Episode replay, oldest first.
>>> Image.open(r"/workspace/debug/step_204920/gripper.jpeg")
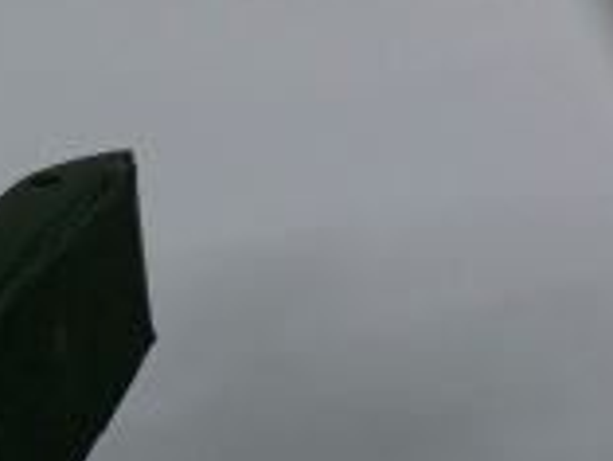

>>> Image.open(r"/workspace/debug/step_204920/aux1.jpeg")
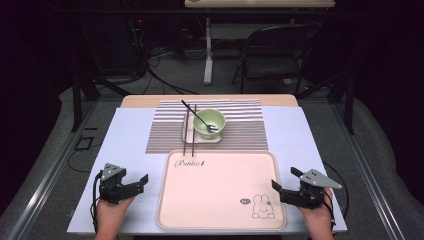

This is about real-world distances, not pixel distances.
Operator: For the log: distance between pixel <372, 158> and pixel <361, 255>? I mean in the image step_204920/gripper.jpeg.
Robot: 22 millimetres.
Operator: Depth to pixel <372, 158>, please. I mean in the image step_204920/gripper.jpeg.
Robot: 166 millimetres.
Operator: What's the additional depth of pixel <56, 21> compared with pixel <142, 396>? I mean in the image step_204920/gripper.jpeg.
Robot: 41 millimetres.
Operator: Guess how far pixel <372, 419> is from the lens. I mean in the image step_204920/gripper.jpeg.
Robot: 139 millimetres.
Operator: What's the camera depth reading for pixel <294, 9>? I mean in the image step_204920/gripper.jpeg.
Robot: 187 millimetres.
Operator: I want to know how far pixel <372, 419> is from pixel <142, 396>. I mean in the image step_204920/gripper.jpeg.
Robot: 37 millimetres.
